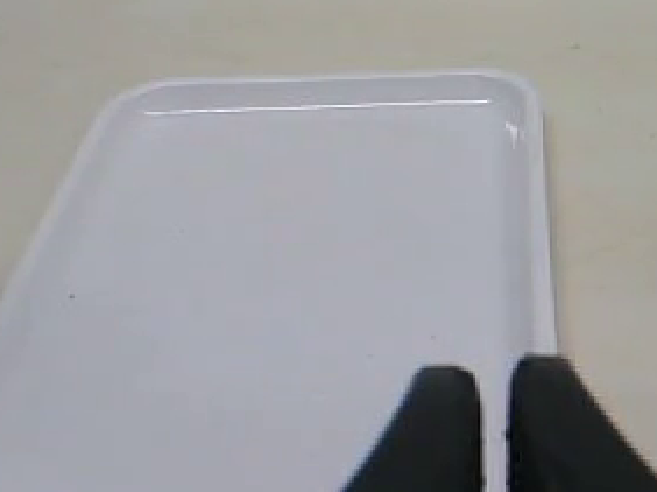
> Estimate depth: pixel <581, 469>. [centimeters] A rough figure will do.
Depth: 9 centimeters.
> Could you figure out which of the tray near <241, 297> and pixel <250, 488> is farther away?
My answer is the tray near <241, 297>.
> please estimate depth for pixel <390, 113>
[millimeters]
Depth: 507 millimeters.
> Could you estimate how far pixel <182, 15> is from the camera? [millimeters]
It's roughly 603 millimeters from the lens.
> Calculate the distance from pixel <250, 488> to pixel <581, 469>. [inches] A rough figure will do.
It's about 11 inches.
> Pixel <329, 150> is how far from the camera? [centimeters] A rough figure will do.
Pixel <329, 150> sits about 49 centimeters away.
